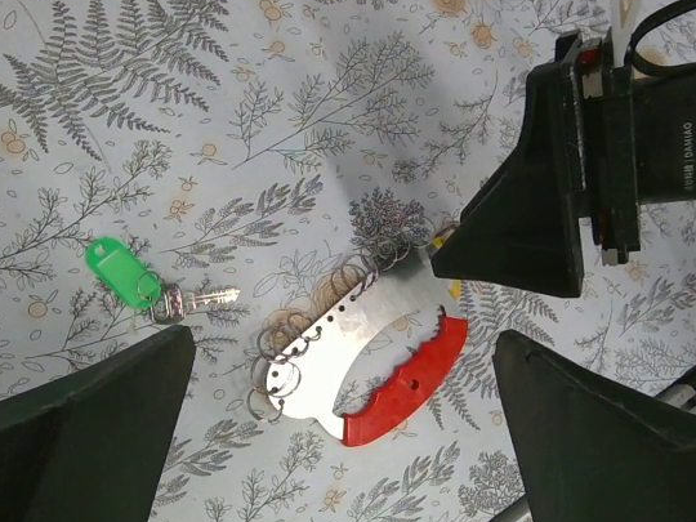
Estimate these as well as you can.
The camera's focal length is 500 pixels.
<question>Out of pixel [27, 41] and pixel [339, 32], which is closer in?</question>
<answer>pixel [27, 41]</answer>
<question>Could you estimate how far pixel [156, 407] is from the camera?</question>
<answer>0.123 metres</answer>
<question>What's the distance to pixel [93, 152] from the camera position?</question>
<answer>0.295 metres</answer>
<question>Estimate how far from the lens pixel [164, 159] is.</question>
<answer>0.307 metres</answer>
<question>What's the camera depth reading for pixel [375, 507]?</question>
<answer>0.314 metres</answer>
<question>how far apart pixel [375, 507] and pixel [339, 32]</question>
<answer>0.322 metres</answer>
<question>What's the distance to pixel [357, 264] from the camera position?</question>
<answer>0.335 metres</answer>
